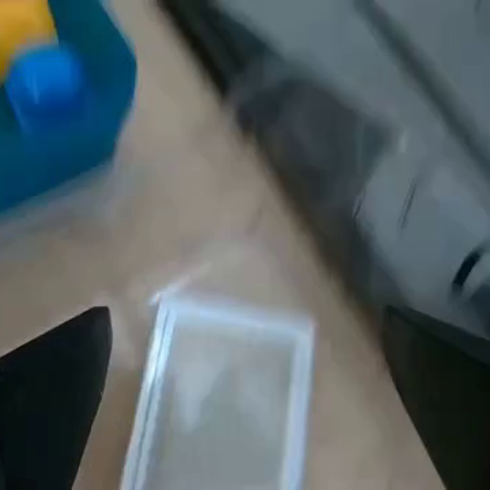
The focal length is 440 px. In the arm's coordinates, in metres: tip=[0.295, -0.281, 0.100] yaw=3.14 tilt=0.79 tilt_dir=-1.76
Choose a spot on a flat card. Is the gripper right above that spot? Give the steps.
Flat card: at (221, 395)
Where the gripper would land: (193, 366)
Gap right in the image ≈ 0.011 m
Gap up in the image ≈ -0.011 m
Image right, in the arm's axes = (cos(yaw), sin(yaw)) = (cos(3.14), sin(3.14)) = (-1.000, 0.002)
Image up, in the arm's axes = (-sin(yaw), cos(yaw)) = (-0.002, -1.000)
Move = gap right · image right + gap up · image up = 0.011 · (-1.000, 0.002) + (-0.011) · (-0.002, -1.000) = (-0.011, 0.011) m
Goal = tip + move = (0.295, -0.281) + (-0.011, 0.011) = (0.284, -0.270) m
Distance to move = √((-0.011)² + 0.011²) = 0.016 m
Lined up (within 0.02 m)? 0.016 < 0.02, so yes
